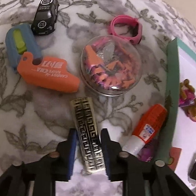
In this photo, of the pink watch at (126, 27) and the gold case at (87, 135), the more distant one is the pink watch.
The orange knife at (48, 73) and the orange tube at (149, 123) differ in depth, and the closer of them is the orange knife.
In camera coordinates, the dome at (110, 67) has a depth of 12.3 cm.
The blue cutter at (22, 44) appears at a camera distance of 11.2 cm.
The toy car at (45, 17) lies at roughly 12.4 cm from the camera.
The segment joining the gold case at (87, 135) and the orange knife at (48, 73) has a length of 7.4 cm.
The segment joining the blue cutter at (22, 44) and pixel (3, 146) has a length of 12.5 cm.
